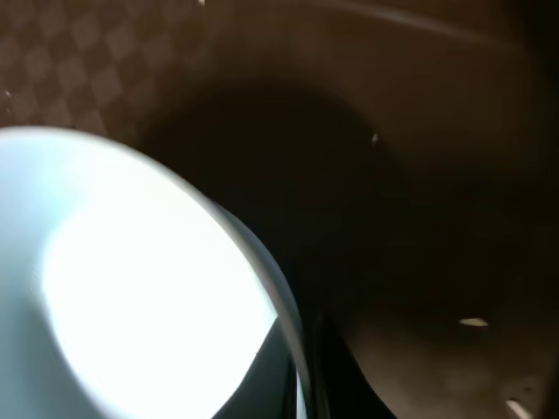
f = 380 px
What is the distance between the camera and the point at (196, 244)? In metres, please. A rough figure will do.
0.12m.
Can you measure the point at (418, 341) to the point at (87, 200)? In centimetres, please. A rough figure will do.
11cm.
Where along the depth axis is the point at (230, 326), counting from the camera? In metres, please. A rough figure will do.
0.12m.
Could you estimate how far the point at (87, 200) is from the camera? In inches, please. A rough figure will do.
5in.
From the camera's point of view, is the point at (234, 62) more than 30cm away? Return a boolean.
False
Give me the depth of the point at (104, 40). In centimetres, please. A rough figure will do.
15cm.
